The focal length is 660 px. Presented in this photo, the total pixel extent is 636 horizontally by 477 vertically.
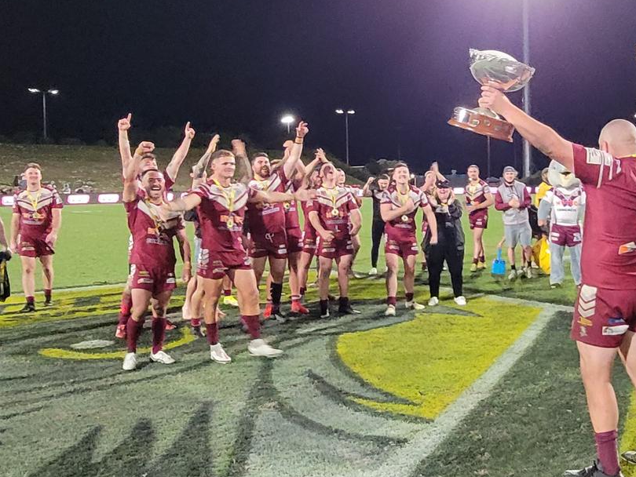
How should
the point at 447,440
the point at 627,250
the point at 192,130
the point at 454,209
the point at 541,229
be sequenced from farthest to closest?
the point at 541,229, the point at 454,209, the point at 192,130, the point at 447,440, the point at 627,250

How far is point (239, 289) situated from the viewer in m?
6.03

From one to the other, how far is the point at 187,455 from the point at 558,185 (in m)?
6.67

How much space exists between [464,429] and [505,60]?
7.29ft

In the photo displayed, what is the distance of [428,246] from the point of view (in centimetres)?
878

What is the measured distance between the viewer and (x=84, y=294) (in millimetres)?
9669

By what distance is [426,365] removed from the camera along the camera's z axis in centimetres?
560

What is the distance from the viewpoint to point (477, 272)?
444 inches

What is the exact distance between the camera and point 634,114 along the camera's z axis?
65793mm

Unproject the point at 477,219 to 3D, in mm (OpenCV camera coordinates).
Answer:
(2836, -344, 11790)

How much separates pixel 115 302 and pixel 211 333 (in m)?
3.53

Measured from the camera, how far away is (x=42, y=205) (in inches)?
340

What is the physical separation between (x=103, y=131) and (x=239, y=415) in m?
72.0

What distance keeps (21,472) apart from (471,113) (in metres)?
3.06

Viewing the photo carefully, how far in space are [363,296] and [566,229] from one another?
2860 millimetres

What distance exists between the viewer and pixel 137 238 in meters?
5.71

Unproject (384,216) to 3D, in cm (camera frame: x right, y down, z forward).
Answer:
(77, -26, 769)

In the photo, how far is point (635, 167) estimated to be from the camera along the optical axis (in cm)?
319

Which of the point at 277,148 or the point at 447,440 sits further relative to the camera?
the point at 277,148

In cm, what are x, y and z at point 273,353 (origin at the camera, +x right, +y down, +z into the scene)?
(-40, 104, 601)

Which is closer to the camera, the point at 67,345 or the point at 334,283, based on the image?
the point at 67,345

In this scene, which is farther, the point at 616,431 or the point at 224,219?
the point at 224,219

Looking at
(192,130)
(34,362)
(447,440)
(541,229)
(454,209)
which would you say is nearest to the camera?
(447,440)
